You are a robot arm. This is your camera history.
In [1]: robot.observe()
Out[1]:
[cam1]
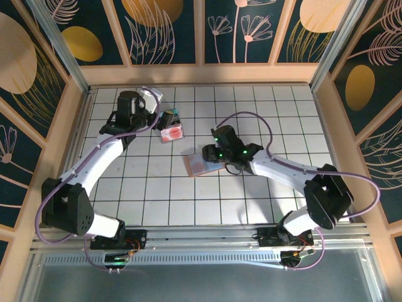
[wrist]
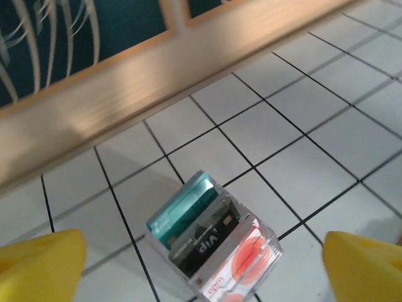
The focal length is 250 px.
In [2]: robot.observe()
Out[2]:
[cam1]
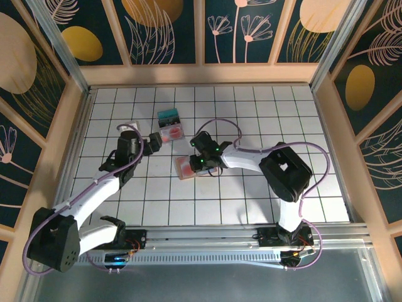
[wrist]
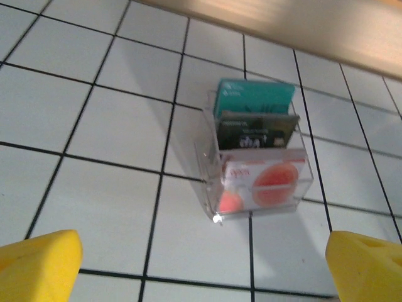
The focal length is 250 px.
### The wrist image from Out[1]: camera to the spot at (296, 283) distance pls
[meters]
0.277

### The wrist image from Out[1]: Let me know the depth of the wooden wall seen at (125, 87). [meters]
0.444

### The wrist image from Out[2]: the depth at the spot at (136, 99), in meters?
0.305

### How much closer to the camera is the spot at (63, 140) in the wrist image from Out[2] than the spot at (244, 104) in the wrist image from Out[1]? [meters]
0.190

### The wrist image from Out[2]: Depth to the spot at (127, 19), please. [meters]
0.379

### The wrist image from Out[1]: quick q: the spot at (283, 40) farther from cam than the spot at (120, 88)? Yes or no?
yes

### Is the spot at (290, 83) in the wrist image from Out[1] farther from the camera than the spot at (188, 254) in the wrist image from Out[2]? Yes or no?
yes

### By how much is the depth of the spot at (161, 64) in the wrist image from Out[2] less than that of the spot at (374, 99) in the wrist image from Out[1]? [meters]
0.058

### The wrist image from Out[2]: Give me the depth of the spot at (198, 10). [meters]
0.448

